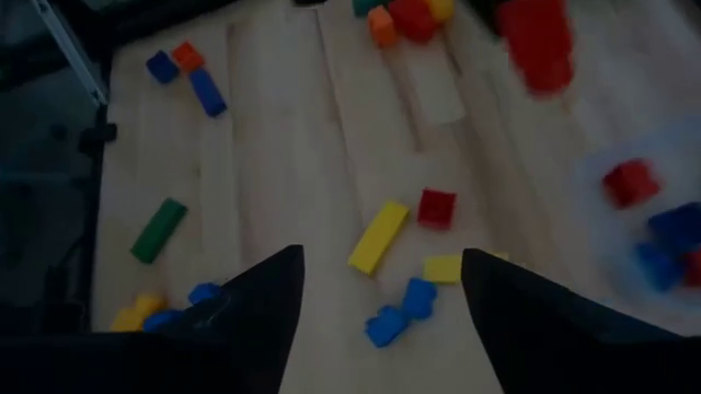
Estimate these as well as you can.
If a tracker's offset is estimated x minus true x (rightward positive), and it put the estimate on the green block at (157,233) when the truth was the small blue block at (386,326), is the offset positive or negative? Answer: negative
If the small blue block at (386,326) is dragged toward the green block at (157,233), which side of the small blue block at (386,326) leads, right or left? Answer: left
